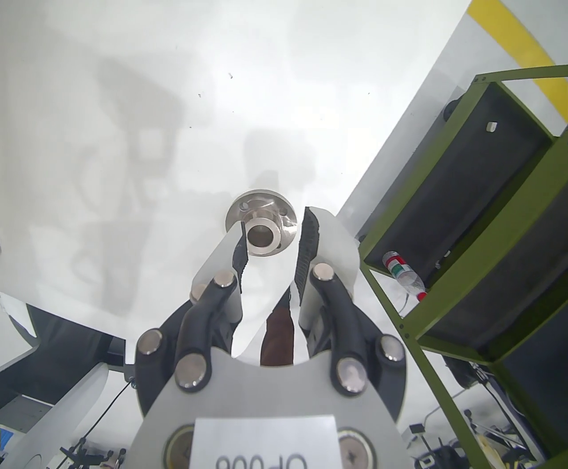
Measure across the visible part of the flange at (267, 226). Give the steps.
Physical size ≈ 5.4 cm
Edges: (238, 197), (287, 246)
Size in pixels = √((287 - 238)² + (246 - 197)²) = 69 px
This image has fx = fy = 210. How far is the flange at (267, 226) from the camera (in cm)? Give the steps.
Depth = focal length × physical size / size in pixels = 210 × 5.4 / 69 = 16.4 cm
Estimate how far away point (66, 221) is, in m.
0.169
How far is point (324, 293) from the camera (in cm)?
7.9
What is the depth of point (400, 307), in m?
1.063
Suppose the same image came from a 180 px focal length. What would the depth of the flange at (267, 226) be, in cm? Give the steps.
Depth = focal length × physical size / size in pixels = 180 × 5.4 / 69 = 14.1 cm
